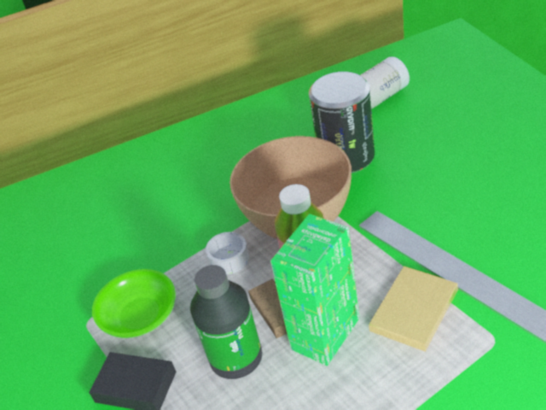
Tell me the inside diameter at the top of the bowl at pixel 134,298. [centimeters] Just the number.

8.6

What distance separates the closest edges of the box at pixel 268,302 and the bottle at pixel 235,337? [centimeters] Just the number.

1.7

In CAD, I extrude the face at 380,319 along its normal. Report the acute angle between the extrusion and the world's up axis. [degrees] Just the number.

0

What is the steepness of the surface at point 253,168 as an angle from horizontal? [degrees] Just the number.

75

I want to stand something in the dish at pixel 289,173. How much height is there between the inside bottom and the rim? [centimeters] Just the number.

5.2

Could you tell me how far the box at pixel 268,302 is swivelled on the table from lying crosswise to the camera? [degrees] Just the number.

63

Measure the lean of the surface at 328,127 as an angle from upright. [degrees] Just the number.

0

